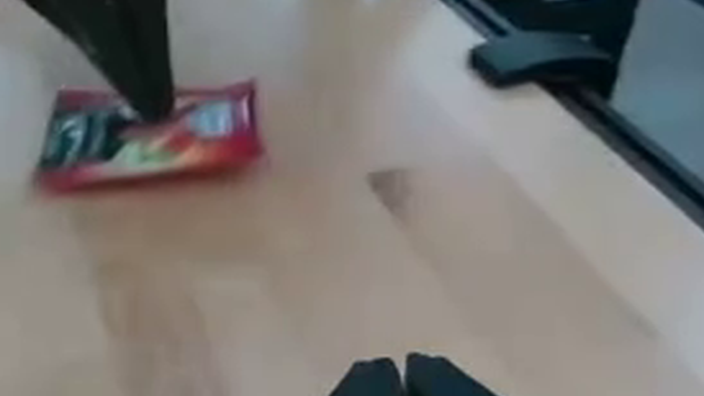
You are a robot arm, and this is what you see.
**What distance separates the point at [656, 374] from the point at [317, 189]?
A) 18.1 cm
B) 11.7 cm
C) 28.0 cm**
B) 11.7 cm

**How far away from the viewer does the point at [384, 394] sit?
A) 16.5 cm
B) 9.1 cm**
B) 9.1 cm

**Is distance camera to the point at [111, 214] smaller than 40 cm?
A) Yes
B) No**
A) Yes

